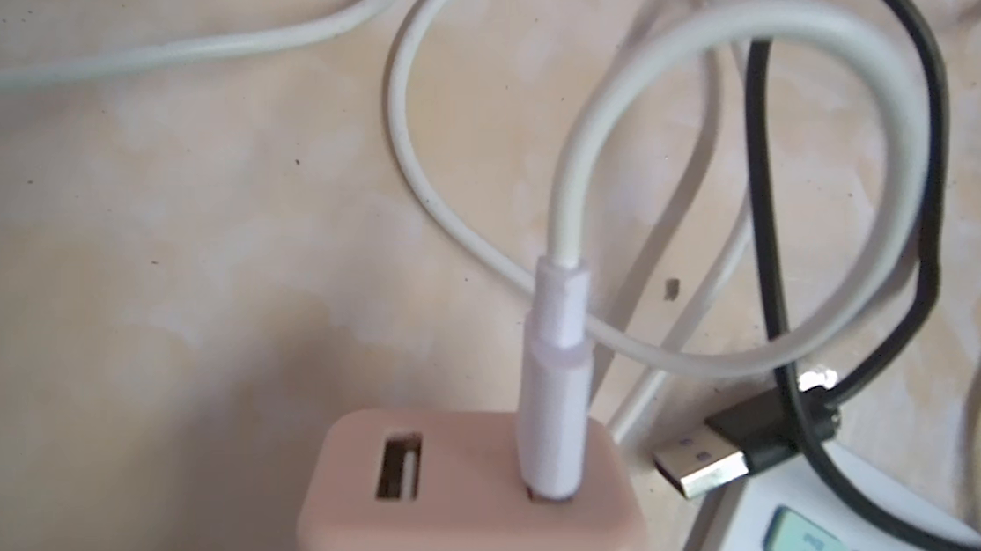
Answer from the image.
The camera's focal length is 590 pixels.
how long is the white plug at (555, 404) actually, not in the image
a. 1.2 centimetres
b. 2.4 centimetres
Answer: b
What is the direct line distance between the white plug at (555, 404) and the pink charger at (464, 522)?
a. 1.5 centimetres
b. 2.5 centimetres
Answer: a
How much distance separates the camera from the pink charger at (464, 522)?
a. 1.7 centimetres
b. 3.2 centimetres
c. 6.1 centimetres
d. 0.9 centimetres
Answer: c
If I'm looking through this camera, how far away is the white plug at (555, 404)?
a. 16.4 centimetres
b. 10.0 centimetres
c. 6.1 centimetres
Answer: c
